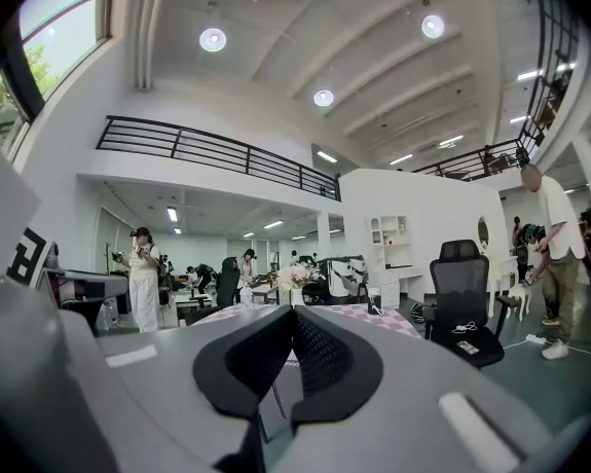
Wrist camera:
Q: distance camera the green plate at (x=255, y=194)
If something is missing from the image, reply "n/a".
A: n/a
Q: how far the spot at (x=361, y=231) from the spot at (x=405, y=310)
A: 2.11 m
Q: Find any table and give the pixel. If something is missing from the image, reply "n/a".
A: (x=383, y=318)
